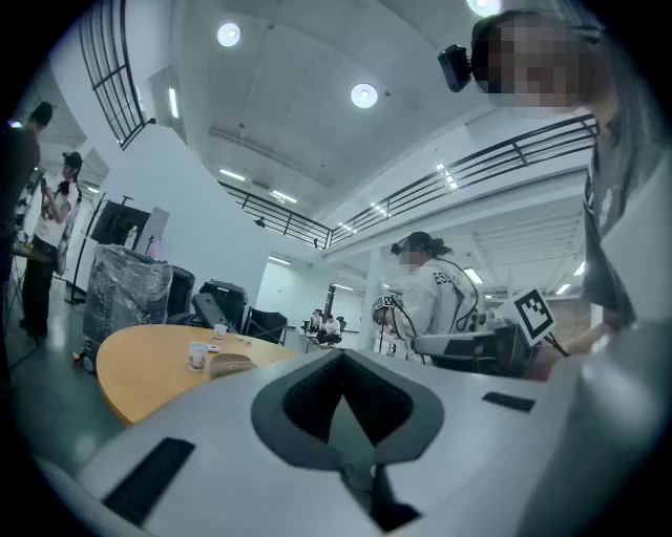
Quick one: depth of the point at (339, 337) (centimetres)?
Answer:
The distance from the camera to the point at (339, 337) is 436.0 centimetres.
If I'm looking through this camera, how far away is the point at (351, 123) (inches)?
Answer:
The distance between the lens and the point at (351, 123) is 141.6 inches.
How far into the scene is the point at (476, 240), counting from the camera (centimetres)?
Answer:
The depth of the point at (476, 240) is 226.0 centimetres.
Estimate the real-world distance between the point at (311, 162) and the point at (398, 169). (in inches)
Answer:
From the point at (311, 162) to the point at (398, 169) it is 121.9 inches.
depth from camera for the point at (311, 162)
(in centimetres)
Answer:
The depth of the point at (311, 162) is 513.4 centimetres.
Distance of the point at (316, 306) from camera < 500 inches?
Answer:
yep
